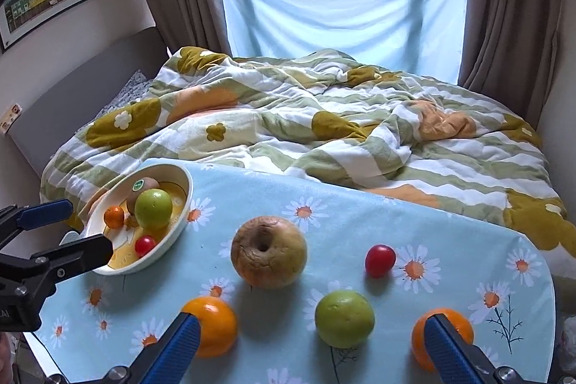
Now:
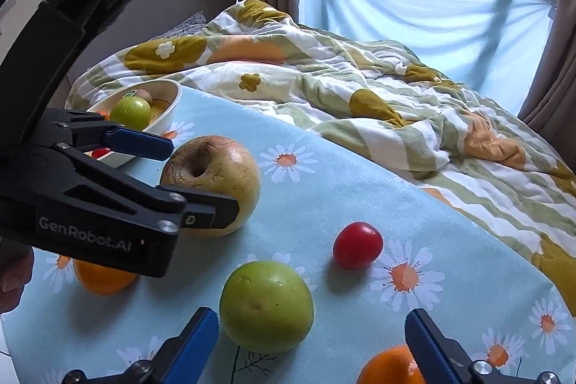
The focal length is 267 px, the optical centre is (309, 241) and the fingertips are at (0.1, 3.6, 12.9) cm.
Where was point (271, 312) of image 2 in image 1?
[356, 319]
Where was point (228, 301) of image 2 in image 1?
[325, 323]
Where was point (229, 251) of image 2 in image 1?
[296, 292]
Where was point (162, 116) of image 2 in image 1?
[188, 202]
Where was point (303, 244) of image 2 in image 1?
[343, 270]
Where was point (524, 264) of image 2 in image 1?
[495, 229]
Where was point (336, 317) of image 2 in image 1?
[382, 309]
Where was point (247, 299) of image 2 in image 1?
[339, 317]
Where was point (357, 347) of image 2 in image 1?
[401, 323]
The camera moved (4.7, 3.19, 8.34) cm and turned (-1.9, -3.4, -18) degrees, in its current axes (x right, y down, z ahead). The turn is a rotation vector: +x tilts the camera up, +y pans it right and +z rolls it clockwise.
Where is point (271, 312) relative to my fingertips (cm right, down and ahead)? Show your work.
Match in image 1: (356, 319)
Lens distortion: small
Without the rotation = (356, 319) rotated by (1.9, 3.4, 18) degrees = (347, 323)
Parallax in x = 347 − 271 = 76 px
Pixels from centre = 347 − 309 = 38 px
Depth = (focal length × move right − pixels from centre × move ahead) / parallax = (267 × 4.7 − 38 × 8.34) / 76 = (1254.9 − 316.92) / 76 = 937.98 / 76 = 12.3 cm
Right of the camera = (x − centre x) × depth / focal length = (271 − 309) × 12.3 / 267 = -1.8 cm
Down from the camera = (y − centre y) × depth / focal length = (312 − 241) × 12.3 / 267 = 3.3 cm
From the fingertips = (right, down, depth) − fingertips = (-1.8, 3.3, 12.3) − (0.1, 3.6, 12.9) = (-1.9, -0.3, -0.6) cm
Would closing now pinch that exact spot? yes
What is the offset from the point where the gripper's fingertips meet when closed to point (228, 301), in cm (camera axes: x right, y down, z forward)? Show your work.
Match in image 1: (325, 323)
Lens distortion: small
Without the rotation = (325, 323) rotated by (1.9, 3.4, 18) degrees = (316, 317)
Parallax in x = 316 − 228 = 88 px
Pixels from centre = 316 − 309 = 7 px
Depth = (focal length × move right − pixels from centre × move ahead) / parallax = (267 × 4.7 − 7 × 8.34) / 88 = (1254.9 − 58.38) / 88 = 1196.52 / 88 = 13.6 cm
Right of the camera ≈ -4.3 cm
Down from the camera ≈ 3.2 cm
From the fingertips = (right, down, depth) − fingertips = (-4.3, 3.2, 13.6) − (0.1, 3.6, 12.9) = (-4.4, -0.4, 0.7) cm
Would closing now pinch that exact spot? maybe
